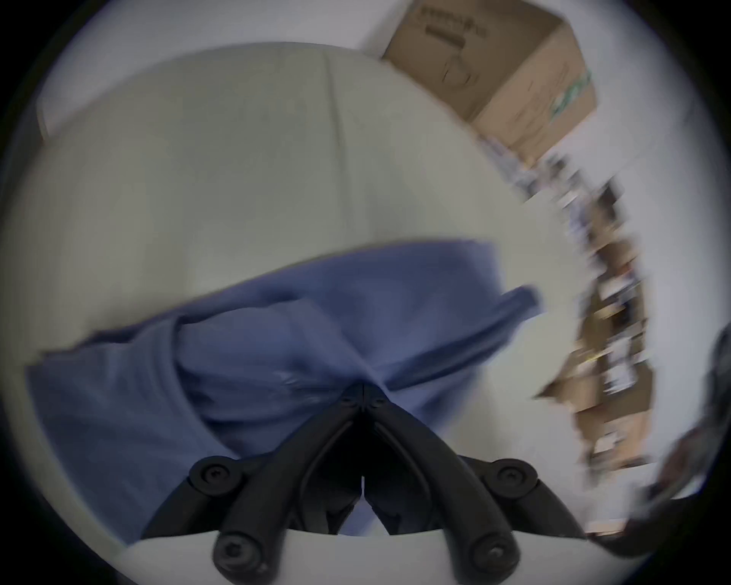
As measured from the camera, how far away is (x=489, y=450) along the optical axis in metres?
0.17

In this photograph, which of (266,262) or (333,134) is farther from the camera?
(333,134)

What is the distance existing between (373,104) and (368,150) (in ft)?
0.50

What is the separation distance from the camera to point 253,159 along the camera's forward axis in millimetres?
145

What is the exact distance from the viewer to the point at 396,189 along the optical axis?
0.644ft

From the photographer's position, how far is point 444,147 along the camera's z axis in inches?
11.16

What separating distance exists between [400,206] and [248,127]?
177 mm

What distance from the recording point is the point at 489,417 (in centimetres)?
18.2

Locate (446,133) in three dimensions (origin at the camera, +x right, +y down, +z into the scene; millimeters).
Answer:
(151, -300, 316)

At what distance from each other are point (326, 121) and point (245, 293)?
0.702ft

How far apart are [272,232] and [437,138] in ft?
1.05

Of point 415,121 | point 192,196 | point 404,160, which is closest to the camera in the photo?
point 192,196

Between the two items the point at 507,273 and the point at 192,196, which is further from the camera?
the point at 507,273

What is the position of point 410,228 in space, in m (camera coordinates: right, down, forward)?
(0.040, -0.058, 0.187)

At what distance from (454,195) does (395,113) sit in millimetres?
177

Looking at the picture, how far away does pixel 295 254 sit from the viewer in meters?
0.14

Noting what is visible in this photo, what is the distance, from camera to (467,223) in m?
0.23

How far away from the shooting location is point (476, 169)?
1.016 ft

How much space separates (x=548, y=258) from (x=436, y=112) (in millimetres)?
401

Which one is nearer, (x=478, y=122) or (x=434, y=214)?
(x=434, y=214)

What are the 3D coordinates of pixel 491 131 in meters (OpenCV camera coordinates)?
(0.361, -0.465, 0.439)

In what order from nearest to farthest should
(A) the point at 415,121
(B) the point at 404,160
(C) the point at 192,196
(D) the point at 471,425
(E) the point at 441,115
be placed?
(C) the point at 192,196, (D) the point at 471,425, (B) the point at 404,160, (A) the point at 415,121, (E) the point at 441,115

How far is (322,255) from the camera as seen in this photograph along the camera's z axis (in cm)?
14.5
